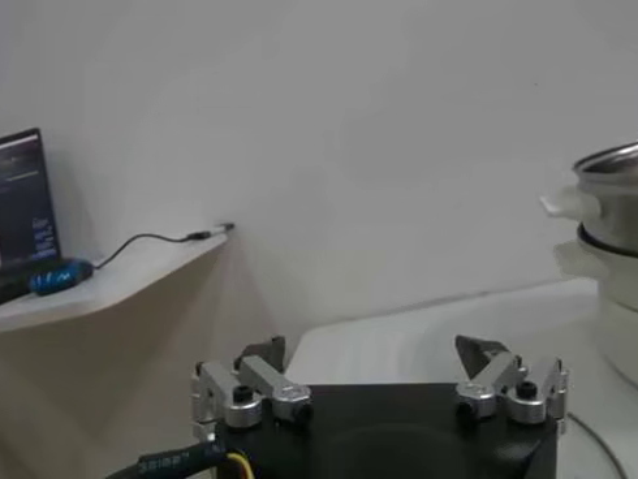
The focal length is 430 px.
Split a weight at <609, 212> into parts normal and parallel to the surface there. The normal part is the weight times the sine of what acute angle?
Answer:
~3 degrees
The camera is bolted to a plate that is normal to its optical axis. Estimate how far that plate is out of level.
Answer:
~79 degrees
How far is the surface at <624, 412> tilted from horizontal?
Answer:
~0 degrees
